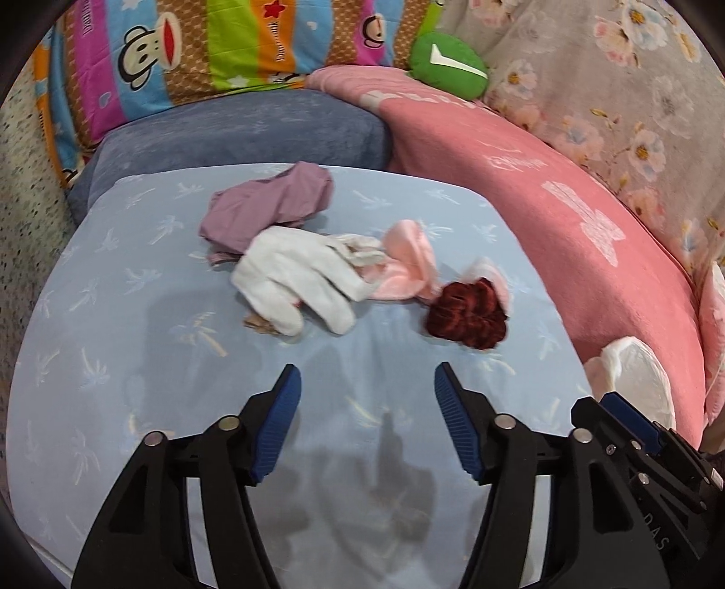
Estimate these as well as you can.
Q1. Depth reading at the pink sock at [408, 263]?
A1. 25.2cm

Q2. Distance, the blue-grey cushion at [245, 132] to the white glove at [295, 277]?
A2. 44.4cm

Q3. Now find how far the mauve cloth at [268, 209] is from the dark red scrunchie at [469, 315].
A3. 18.7cm

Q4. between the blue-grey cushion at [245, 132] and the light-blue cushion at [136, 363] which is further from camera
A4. the blue-grey cushion

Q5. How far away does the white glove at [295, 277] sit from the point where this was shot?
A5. 20.4cm

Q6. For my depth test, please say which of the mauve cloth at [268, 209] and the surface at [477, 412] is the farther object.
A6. the mauve cloth at [268, 209]

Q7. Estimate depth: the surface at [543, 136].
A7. 81.4cm

